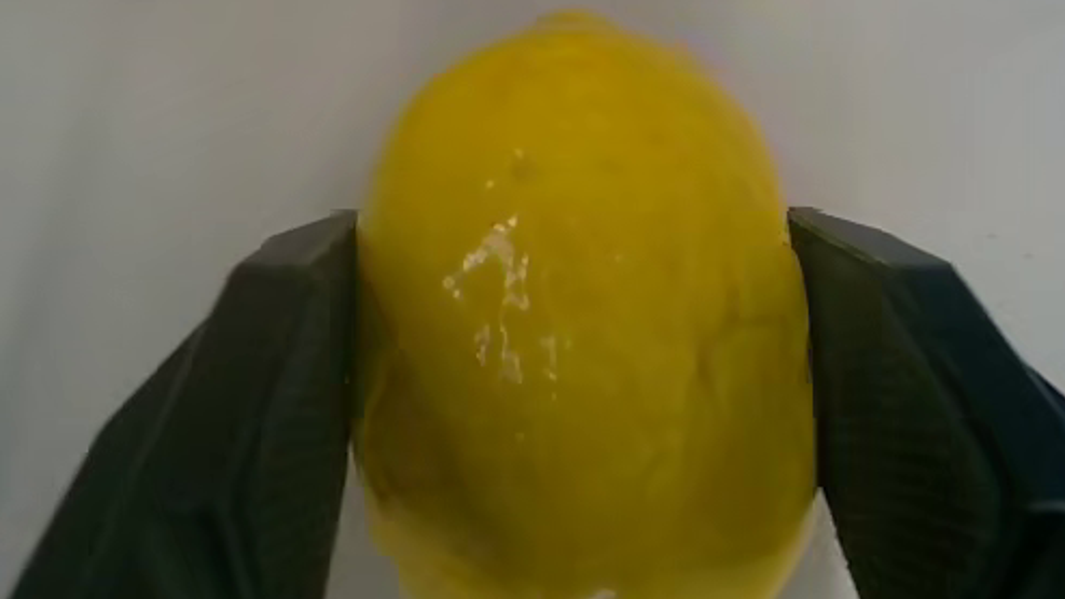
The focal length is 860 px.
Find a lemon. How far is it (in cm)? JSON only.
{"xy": [587, 425], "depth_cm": 7.1}
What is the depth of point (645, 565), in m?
0.072
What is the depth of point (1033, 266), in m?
0.117
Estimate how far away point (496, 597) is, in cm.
7.5
